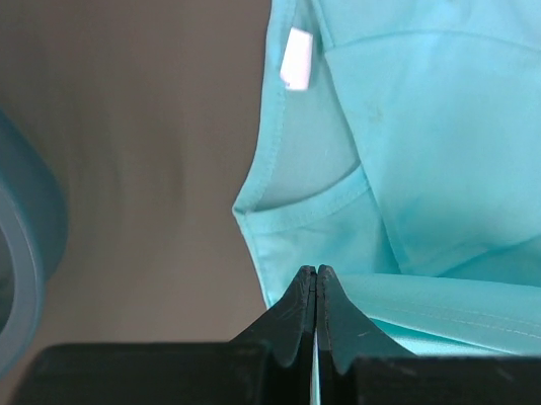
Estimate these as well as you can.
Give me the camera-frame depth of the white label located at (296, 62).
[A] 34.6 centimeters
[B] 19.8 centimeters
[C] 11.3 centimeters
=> B
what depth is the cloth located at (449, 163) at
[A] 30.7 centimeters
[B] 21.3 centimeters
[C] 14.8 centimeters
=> B
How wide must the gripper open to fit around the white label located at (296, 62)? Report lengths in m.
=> 0.014 meters
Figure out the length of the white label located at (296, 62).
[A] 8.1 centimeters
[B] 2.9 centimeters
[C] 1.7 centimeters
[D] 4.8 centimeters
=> B
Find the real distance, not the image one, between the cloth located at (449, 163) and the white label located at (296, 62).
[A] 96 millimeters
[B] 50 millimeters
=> A
